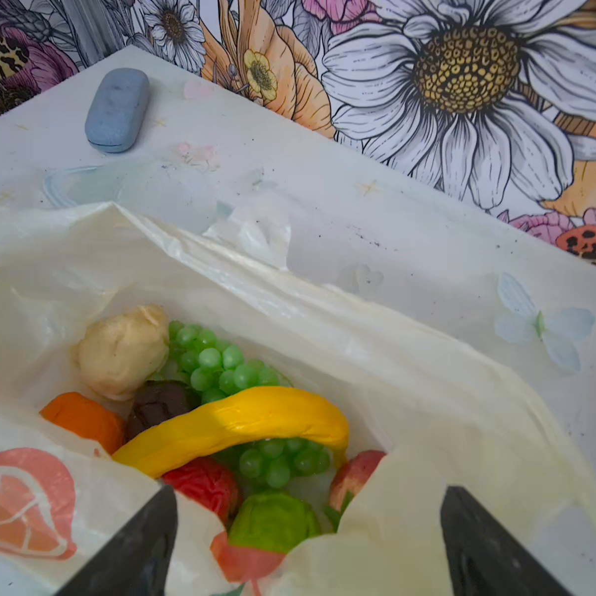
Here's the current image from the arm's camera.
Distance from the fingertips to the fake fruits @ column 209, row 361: 0.196 m.
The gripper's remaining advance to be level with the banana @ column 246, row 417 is 0.107 m.
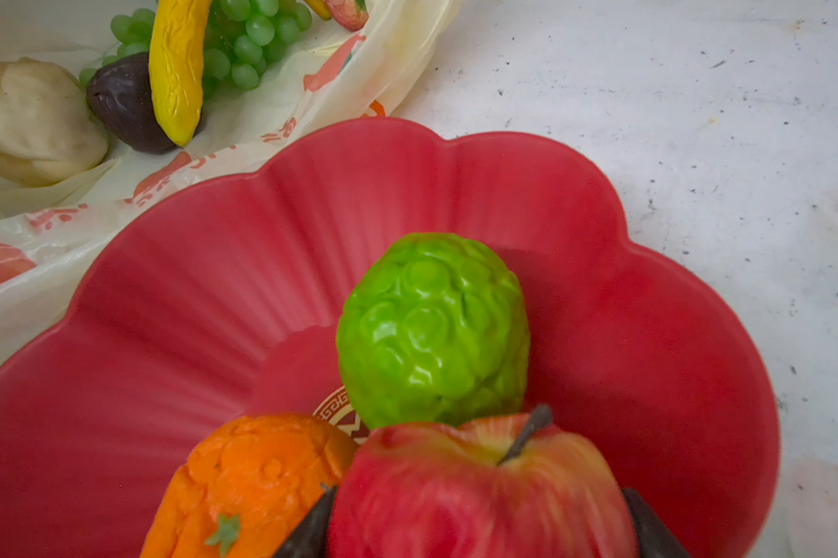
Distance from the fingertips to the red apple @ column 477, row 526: 0.029 m.
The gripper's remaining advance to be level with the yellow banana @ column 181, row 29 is 0.240 m.
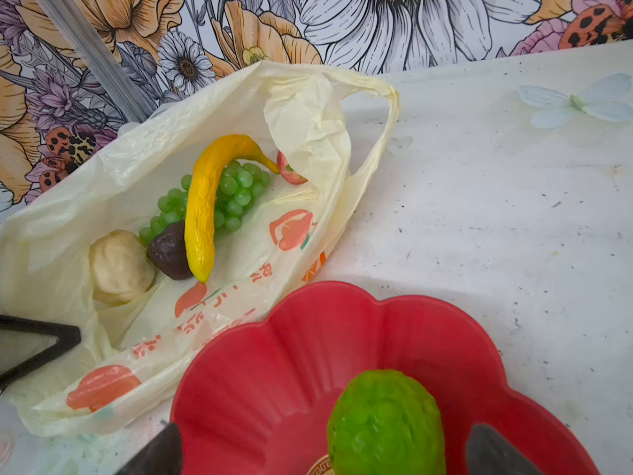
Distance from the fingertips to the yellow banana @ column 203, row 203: 0.286 m.
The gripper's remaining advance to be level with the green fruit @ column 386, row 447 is 0.037 m.
